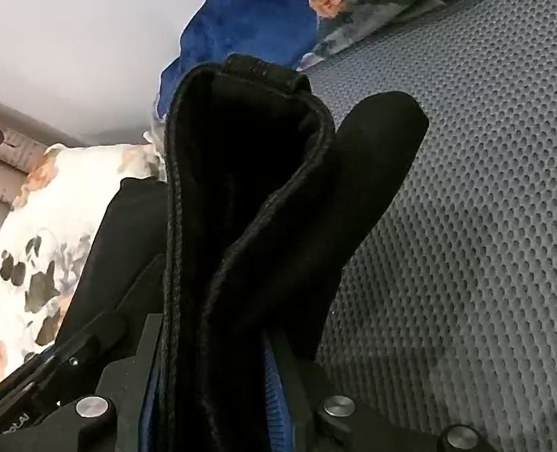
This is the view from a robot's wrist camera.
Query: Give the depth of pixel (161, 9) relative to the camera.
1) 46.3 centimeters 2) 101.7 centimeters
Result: 1) 46.3 centimeters
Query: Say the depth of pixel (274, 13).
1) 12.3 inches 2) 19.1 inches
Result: 1) 12.3 inches
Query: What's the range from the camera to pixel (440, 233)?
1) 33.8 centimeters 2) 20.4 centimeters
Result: 2) 20.4 centimeters
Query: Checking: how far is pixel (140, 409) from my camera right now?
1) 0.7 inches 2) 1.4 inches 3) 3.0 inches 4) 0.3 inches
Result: 3) 3.0 inches
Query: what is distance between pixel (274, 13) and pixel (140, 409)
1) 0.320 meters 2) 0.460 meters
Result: 1) 0.320 meters
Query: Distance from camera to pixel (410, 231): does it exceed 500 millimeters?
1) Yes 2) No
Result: 2) No
